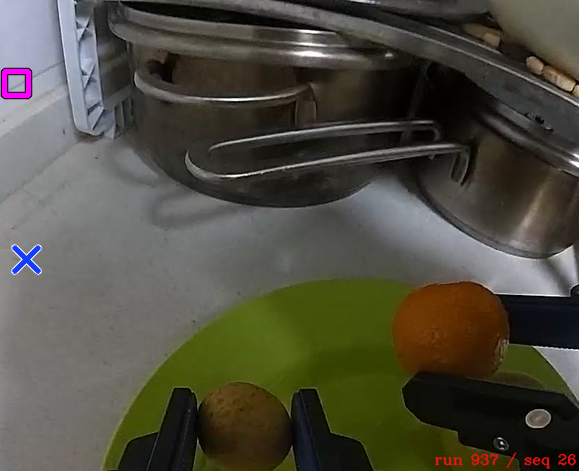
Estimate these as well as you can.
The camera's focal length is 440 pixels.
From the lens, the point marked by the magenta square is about 240 millimeters away.
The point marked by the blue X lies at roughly 215 millimeters from the camera.
